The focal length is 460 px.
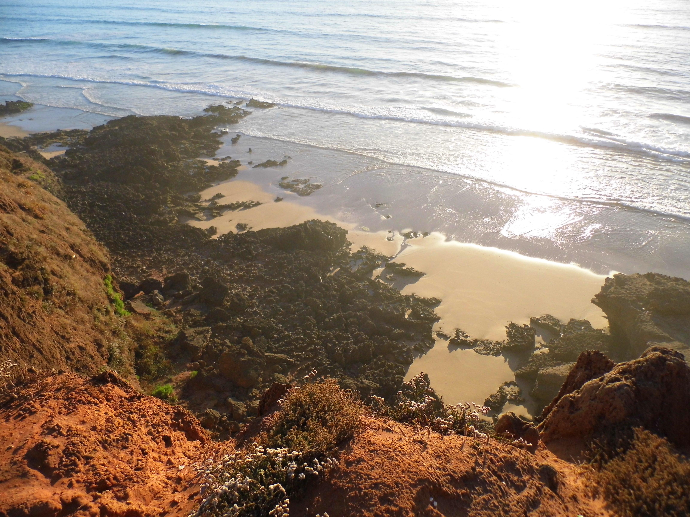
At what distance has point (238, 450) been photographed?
4.12m

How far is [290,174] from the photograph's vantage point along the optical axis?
1400 cm

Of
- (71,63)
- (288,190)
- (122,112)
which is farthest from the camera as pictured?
(71,63)

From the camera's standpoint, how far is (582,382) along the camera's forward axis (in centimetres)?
479

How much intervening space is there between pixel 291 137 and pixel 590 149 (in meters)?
10.3

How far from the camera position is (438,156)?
593 inches

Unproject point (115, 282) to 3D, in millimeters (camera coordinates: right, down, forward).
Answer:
(-4109, 428, 8258)

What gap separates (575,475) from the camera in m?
3.71

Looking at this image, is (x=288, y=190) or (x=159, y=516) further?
(x=288, y=190)

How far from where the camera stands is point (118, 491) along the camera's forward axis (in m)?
3.60

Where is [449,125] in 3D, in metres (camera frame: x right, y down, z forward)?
(4.07, -5.15, 17.88)

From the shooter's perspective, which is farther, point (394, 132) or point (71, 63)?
point (71, 63)

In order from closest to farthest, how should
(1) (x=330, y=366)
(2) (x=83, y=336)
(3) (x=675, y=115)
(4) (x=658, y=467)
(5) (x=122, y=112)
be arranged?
(4) (x=658, y=467) < (2) (x=83, y=336) < (1) (x=330, y=366) < (3) (x=675, y=115) < (5) (x=122, y=112)

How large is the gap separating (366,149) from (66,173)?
909cm

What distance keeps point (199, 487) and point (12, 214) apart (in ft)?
18.5

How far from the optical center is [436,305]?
27.8ft

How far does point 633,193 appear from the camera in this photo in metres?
12.2

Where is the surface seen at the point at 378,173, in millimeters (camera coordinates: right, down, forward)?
(1013, -2586, 13961)

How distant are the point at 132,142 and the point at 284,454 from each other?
45.1 feet

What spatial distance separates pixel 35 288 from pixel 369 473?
4.89 meters

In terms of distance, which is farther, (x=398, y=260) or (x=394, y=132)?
(x=394, y=132)

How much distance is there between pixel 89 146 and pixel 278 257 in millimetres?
9925

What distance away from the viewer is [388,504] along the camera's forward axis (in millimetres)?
3342
